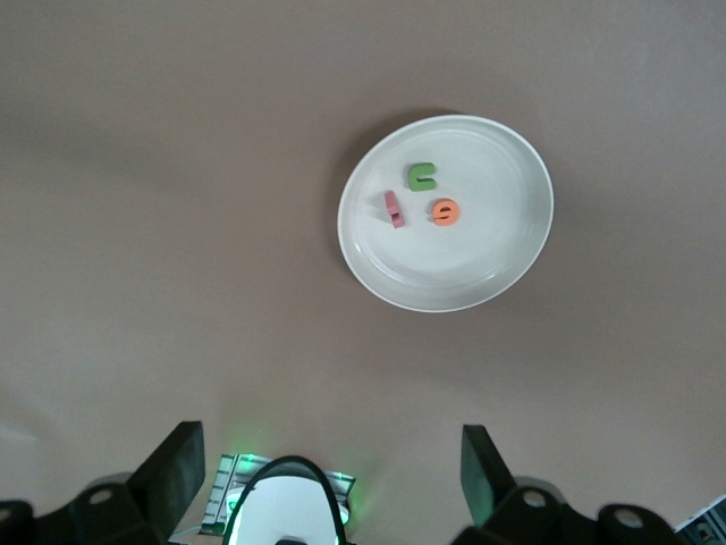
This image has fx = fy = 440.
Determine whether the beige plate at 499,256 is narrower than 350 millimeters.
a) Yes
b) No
a) Yes
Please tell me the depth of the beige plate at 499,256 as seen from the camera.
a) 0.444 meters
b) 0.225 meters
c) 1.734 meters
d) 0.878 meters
a) 0.444 meters
